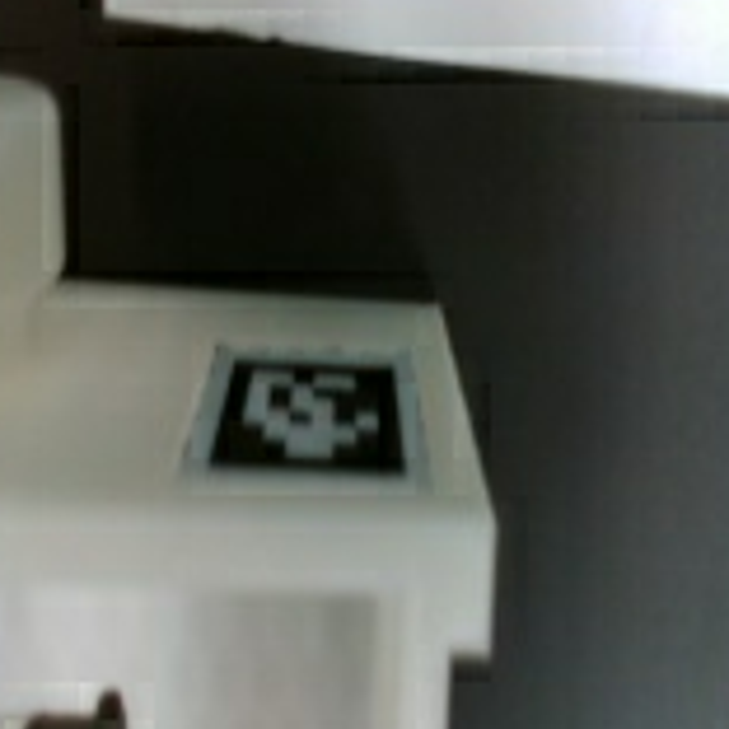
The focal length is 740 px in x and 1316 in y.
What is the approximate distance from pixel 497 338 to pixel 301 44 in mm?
38

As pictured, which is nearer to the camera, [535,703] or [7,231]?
[7,231]

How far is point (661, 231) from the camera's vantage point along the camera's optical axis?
109mm

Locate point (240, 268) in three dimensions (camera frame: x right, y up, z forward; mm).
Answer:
(-18, 8, 109)

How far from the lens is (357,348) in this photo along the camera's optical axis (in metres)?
0.098

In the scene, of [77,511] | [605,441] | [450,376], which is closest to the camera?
[77,511]

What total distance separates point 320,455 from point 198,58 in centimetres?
4.4

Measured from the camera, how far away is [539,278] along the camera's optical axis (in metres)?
0.110

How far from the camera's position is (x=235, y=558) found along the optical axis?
0.227ft

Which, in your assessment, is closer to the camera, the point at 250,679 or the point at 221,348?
the point at 221,348

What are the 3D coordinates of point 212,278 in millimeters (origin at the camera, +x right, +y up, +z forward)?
(-22, 7, 109)

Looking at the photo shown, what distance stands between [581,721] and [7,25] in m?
0.106

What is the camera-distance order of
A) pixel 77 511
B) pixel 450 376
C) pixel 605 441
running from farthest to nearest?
pixel 605 441
pixel 450 376
pixel 77 511

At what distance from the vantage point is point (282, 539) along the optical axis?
0.069 metres

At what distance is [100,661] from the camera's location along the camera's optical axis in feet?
0.383

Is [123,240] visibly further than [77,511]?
Yes

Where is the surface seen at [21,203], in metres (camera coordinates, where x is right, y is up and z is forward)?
(-0.039, 0.010, 0.085)

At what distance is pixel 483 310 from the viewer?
0.111m

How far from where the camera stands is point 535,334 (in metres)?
0.111

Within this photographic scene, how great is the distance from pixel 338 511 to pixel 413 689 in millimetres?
12

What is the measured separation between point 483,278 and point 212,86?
0.042 m

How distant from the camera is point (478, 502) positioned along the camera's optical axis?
0.233 ft

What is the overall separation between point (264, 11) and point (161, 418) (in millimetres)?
39
